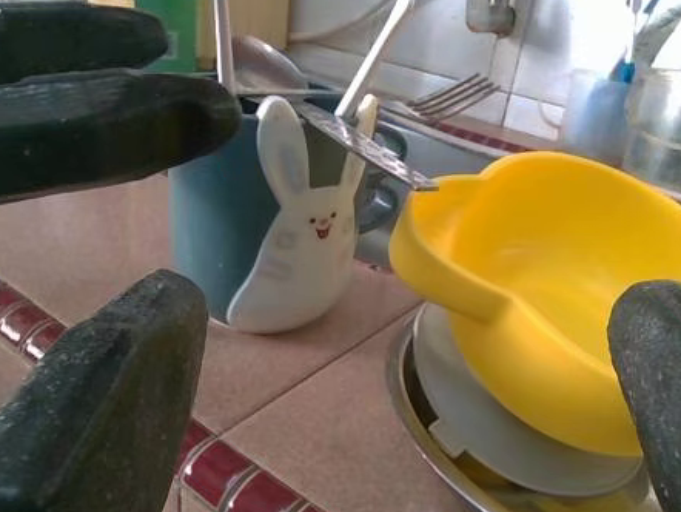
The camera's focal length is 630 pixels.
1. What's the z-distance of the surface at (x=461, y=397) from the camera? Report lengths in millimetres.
197 mm.
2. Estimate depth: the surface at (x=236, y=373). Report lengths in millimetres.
244 mm from the camera.
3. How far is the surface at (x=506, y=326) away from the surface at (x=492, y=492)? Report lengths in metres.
Looks like 0.063 m.
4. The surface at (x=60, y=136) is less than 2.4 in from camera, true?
no
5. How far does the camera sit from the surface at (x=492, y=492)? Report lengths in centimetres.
The surface at (x=492, y=492) sits about 19.2 cm away.
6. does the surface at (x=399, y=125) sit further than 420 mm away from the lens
yes
